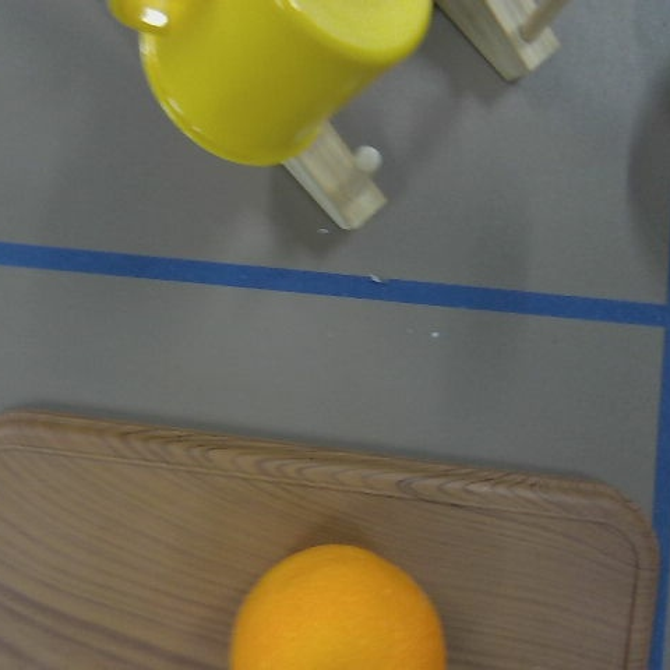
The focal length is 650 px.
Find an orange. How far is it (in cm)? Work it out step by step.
Position in the image: (335, 607)
Edge pixels: (242, 607), (433, 607)
Size in the image = 433 − 242 = 191 px
True size ≈ 6.9 cm
Distance from the camera = focal length × true size / size in the image = 650 × 6.9 / 191 = 23.5 cm
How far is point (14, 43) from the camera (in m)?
0.283
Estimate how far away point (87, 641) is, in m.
0.259
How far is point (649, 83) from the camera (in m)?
0.293
